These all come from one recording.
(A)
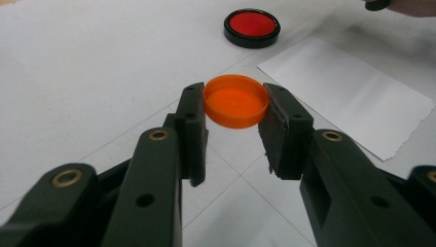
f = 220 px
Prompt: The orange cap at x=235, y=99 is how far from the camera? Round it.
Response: Approximately 11 cm.

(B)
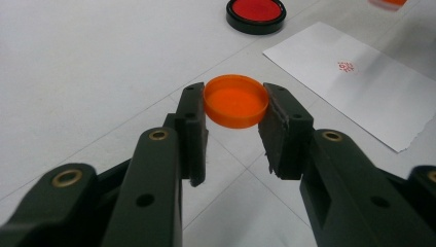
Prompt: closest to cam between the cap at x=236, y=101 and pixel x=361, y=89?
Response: The cap at x=236, y=101.

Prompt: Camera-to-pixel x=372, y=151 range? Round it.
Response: Approximately 17 cm.

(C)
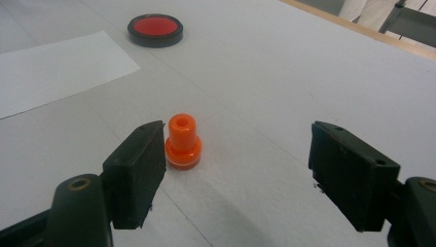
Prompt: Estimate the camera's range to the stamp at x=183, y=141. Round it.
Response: Approximately 14 cm.

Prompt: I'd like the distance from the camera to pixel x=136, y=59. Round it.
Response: Approximately 25 cm.

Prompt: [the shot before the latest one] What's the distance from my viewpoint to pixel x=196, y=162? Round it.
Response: Approximately 8 cm.

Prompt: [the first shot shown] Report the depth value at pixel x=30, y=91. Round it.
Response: Approximately 21 cm.

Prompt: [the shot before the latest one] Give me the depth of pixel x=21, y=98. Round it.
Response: Approximately 19 cm.

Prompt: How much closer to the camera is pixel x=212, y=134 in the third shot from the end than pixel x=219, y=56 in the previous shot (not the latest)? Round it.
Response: 4 cm.

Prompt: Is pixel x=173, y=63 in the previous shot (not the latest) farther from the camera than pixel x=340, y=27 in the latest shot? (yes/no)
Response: No.

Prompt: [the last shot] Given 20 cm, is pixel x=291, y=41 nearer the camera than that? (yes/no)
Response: No.

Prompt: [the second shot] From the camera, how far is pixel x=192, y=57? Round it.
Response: Approximately 22 cm.

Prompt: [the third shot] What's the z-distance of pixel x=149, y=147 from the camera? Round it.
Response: Approximately 8 cm.

